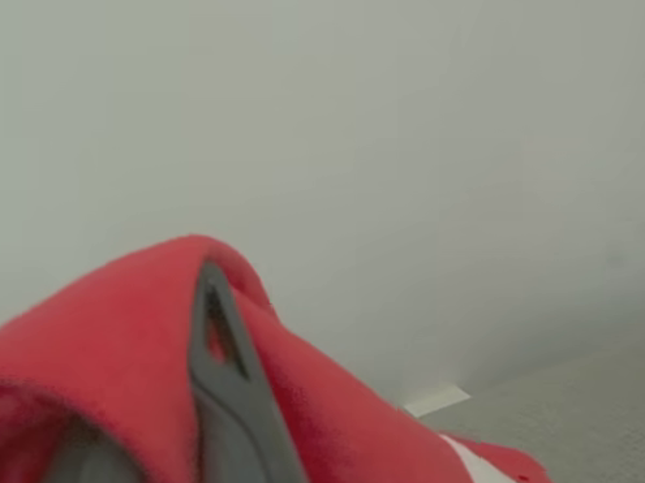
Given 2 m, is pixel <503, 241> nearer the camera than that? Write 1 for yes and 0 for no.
1

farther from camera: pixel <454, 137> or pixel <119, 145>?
pixel <454, 137>

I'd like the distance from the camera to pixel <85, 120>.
0.471 m

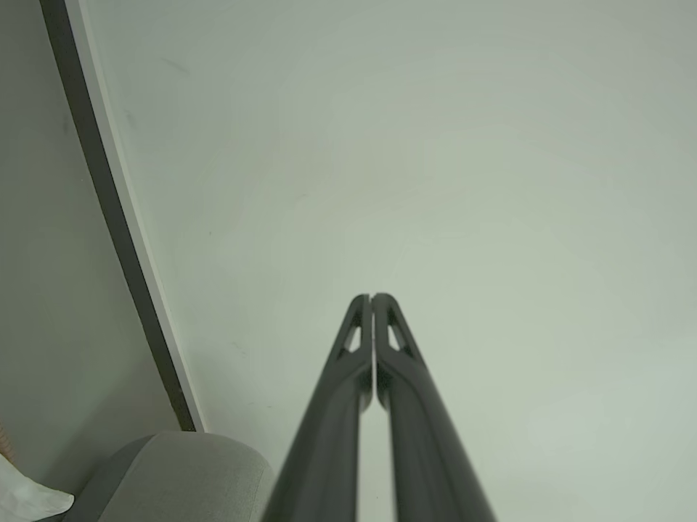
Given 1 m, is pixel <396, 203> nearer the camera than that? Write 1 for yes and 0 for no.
1

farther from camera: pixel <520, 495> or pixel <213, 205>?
pixel <520, 495>

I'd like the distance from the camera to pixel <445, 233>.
0.650 m

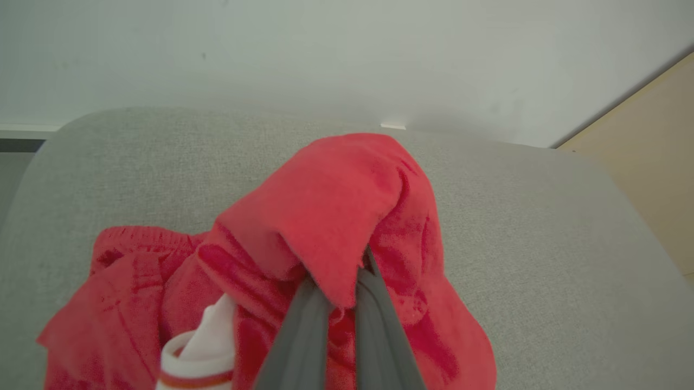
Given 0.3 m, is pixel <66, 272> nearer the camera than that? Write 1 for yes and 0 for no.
1

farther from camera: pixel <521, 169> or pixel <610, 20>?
pixel <610, 20>

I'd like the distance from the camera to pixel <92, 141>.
0.216 m

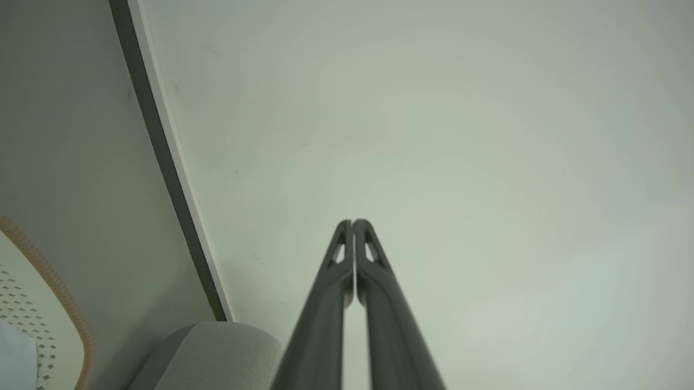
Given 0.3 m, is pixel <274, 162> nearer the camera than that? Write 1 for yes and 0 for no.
0

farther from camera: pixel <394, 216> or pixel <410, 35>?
pixel <394, 216>

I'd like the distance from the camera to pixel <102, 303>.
0.508 m

